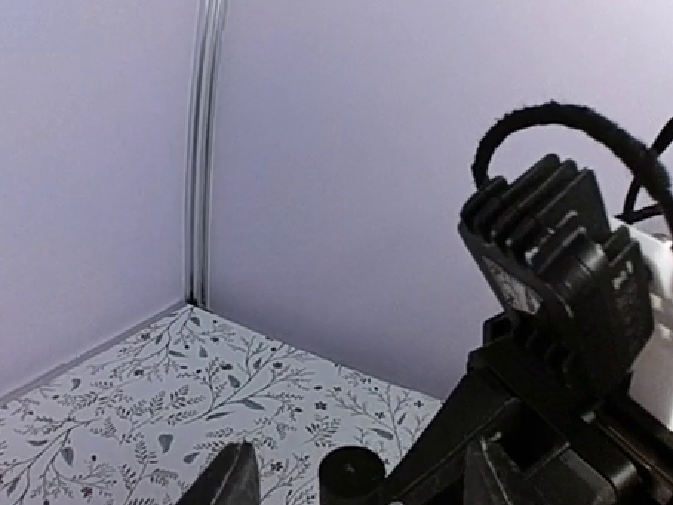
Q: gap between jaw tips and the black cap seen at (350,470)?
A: 0.7 centimeters.
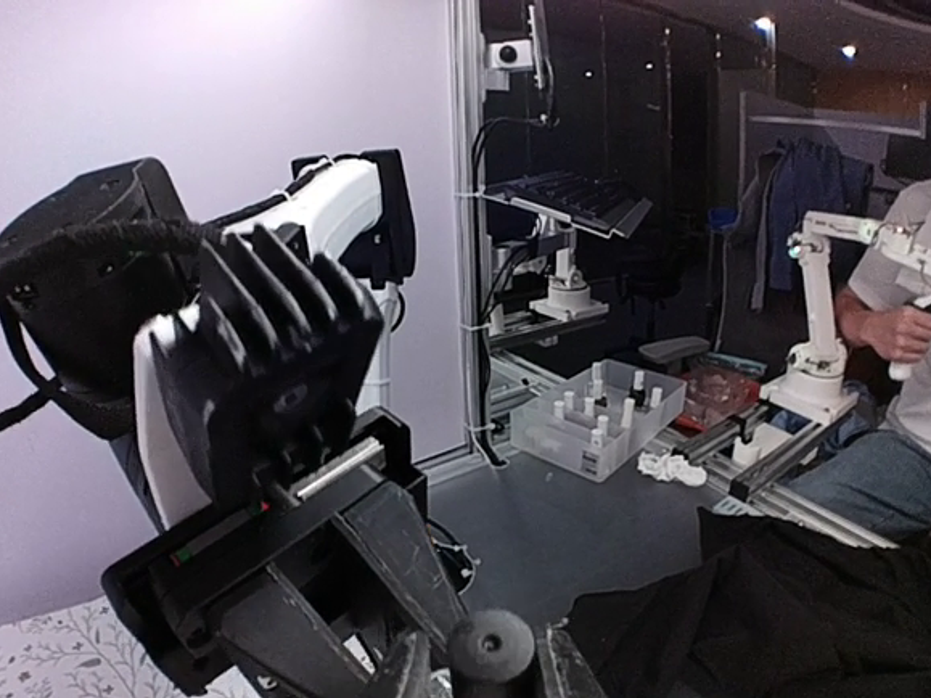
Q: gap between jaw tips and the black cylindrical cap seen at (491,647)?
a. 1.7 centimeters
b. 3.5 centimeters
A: a
